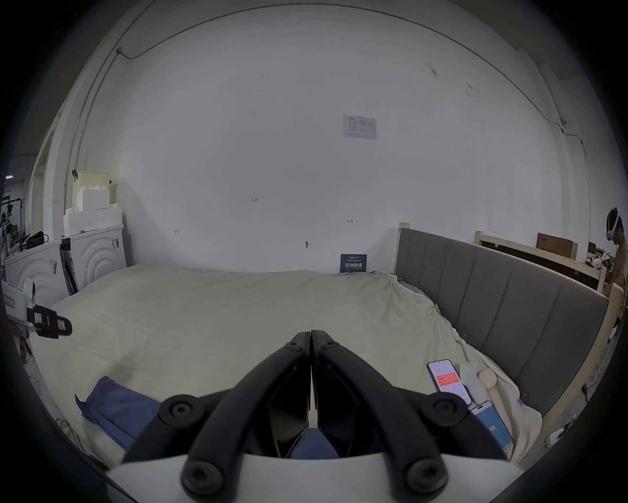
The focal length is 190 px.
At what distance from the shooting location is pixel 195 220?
1.124 m

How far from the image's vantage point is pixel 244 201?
111.0 centimetres

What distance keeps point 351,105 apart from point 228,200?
3.427ft

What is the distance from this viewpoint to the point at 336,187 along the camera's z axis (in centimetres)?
110.6

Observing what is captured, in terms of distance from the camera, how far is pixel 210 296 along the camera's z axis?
0.752 m

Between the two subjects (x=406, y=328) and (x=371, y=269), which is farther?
(x=371, y=269)

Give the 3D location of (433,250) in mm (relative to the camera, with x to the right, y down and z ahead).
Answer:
(525, -9, 709)

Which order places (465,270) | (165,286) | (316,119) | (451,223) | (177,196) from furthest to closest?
(451,223)
(177,196)
(316,119)
(165,286)
(465,270)

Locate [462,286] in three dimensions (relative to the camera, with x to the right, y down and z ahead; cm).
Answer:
(51.4, 12.0, 50.3)

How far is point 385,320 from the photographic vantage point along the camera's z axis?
2.001 feet

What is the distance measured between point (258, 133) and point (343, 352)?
4.253ft

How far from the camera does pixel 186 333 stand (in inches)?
18.91

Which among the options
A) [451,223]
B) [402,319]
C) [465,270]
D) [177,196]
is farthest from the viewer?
[451,223]

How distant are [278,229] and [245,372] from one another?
2.931 feet

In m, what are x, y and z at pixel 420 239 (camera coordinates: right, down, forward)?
(0.530, -0.063, 0.834)

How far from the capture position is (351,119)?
3.291 ft

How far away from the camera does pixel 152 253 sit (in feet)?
3.820

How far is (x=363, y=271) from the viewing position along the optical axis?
1.223 metres

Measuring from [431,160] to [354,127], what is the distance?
0.599m

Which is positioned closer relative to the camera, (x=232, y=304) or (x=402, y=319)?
(x=402, y=319)

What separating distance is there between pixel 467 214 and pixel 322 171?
1202 mm

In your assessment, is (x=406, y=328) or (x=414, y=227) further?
(x=414, y=227)

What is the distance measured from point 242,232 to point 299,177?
0.500 metres
